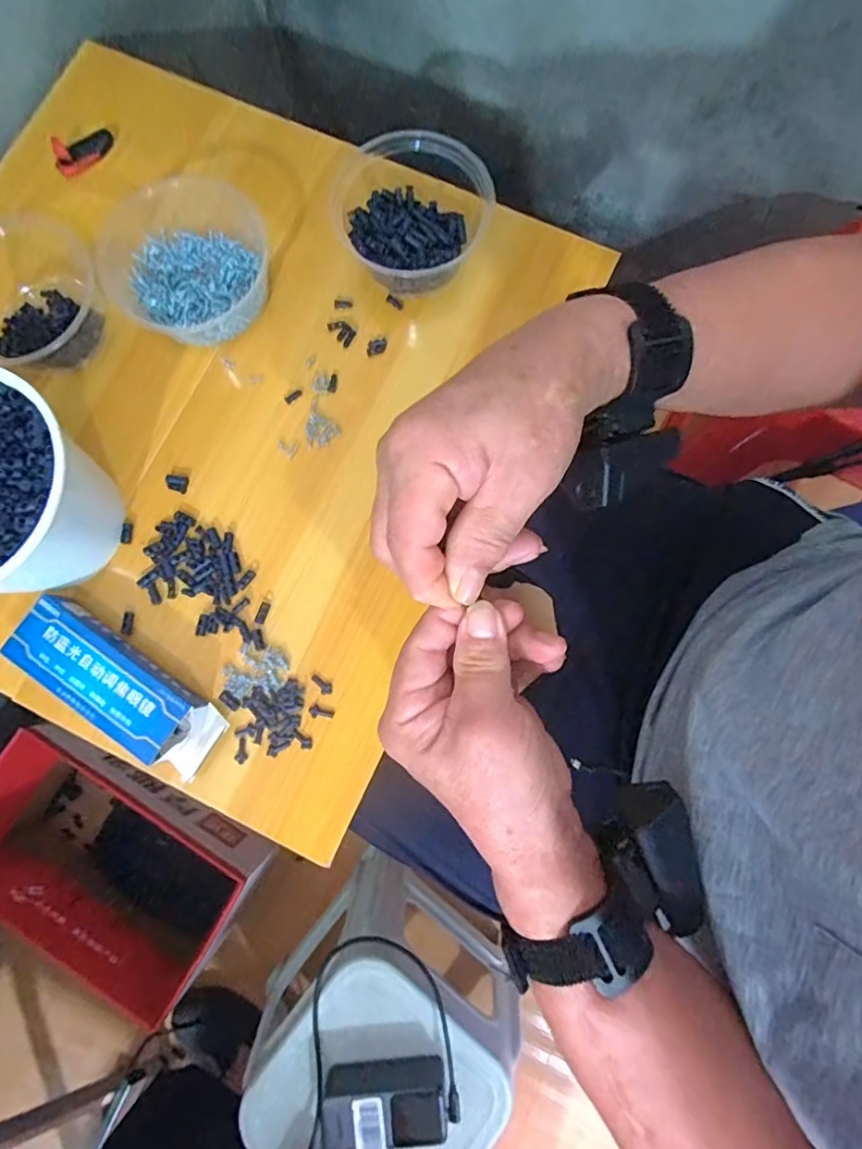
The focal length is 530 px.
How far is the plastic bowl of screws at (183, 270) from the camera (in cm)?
46.6
